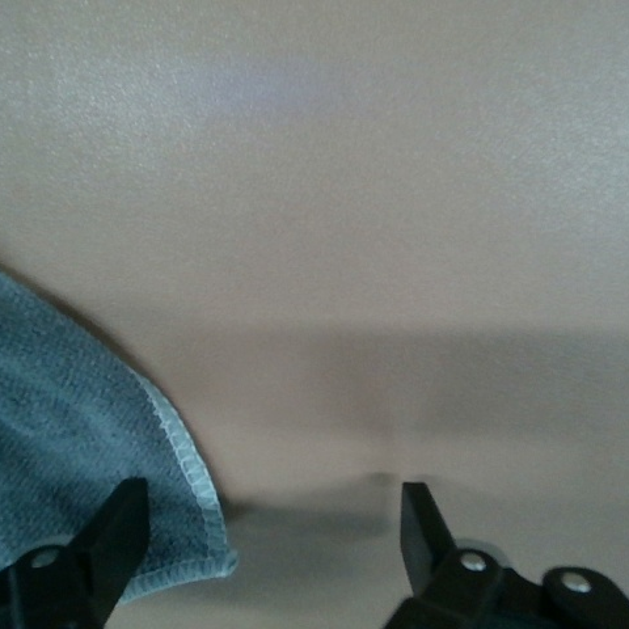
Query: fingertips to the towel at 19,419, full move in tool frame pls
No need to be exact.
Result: Left by 7 cm / up by 3 cm / back by 1 cm.
